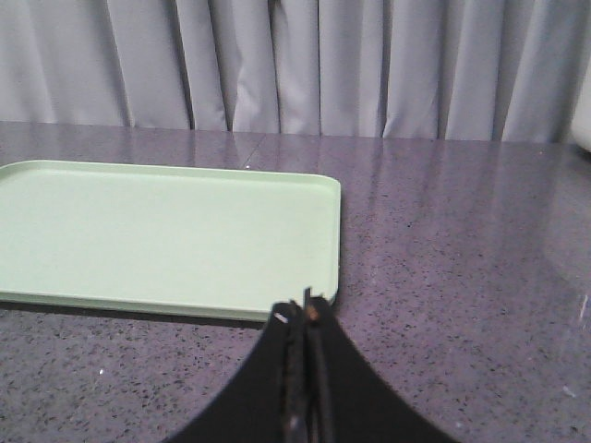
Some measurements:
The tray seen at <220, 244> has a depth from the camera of 15 in.
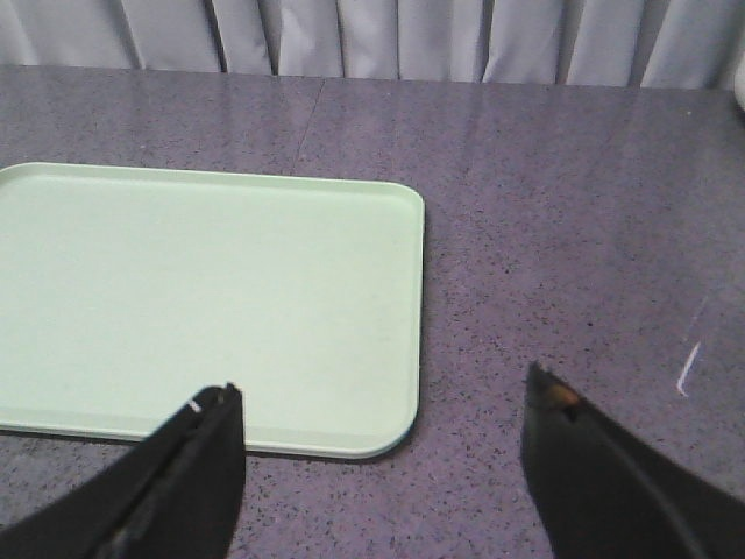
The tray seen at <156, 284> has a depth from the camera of 16 in.
